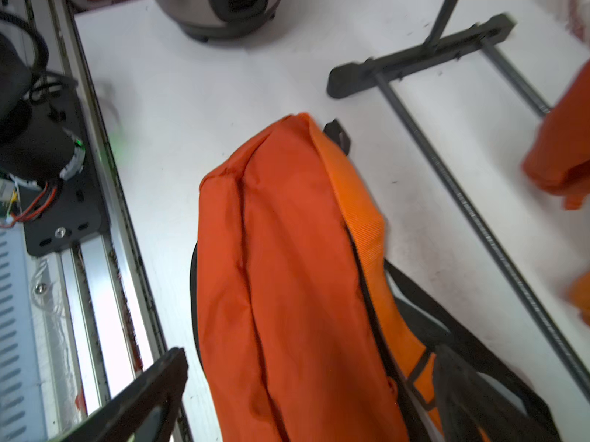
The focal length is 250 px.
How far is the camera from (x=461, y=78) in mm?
349

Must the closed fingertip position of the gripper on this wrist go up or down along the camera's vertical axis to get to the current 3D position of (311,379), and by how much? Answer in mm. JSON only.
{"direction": "down", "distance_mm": 61}

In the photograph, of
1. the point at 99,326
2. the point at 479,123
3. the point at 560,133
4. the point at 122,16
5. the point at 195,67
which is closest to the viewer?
the point at 560,133

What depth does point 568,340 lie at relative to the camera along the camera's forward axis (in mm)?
235

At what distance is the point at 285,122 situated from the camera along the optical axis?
248 mm

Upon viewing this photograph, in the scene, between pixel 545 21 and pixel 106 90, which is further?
pixel 545 21

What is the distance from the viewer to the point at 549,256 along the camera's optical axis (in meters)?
0.263

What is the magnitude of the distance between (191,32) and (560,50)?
57.1 cm

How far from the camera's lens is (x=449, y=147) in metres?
0.310

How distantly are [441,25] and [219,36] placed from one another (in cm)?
30.0

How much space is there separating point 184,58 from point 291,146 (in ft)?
0.802

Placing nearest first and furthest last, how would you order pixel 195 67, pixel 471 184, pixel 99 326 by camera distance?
pixel 99 326, pixel 471 184, pixel 195 67

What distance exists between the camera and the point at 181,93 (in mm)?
339

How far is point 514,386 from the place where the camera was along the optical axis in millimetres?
217

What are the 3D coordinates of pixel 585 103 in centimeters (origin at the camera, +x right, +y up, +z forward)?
(20.6, 7.8, 16.3)

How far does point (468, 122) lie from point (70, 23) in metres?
0.592

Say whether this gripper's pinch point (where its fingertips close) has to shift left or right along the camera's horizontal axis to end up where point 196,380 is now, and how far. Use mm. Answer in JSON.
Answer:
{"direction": "left", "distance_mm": 94}

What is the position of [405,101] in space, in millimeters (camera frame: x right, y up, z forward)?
(154, 156, 335)

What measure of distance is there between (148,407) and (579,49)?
66.3 cm

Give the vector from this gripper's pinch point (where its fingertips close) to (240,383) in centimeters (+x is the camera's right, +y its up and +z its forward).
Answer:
(-4.5, -6.0, 8.9)

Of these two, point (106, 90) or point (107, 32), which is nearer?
point (106, 90)

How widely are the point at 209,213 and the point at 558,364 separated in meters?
0.357

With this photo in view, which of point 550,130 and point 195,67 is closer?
point 550,130

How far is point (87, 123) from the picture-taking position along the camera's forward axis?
320 mm

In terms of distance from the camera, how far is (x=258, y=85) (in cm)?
34.3

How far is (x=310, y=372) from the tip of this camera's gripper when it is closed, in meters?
0.109

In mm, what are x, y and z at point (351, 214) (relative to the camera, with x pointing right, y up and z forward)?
(53, 6, 226)
